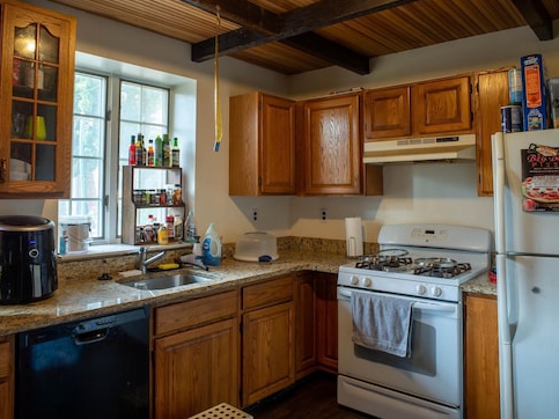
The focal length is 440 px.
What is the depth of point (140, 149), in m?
3.004
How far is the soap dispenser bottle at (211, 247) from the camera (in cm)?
299.8
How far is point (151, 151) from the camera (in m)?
3.071
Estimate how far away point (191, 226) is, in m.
3.154
